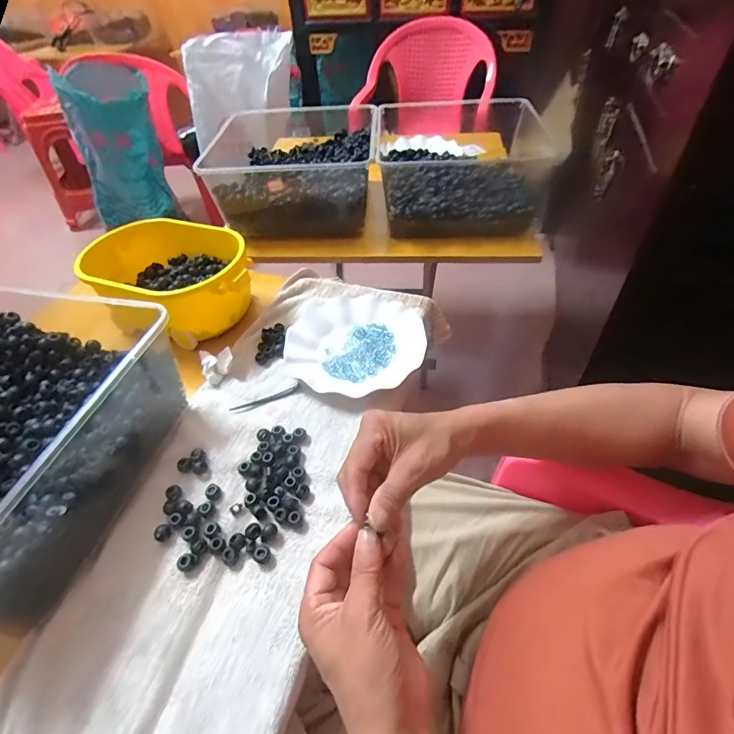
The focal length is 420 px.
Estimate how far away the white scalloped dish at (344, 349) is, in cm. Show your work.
Edges: (284, 346), (427, 346)
True size: about 19.7 cm
Size in the image = 427 - 284 = 143 px
Depth = focal length * true size / size in the image = 420 * 19.7 / 143 = 57.9 cm
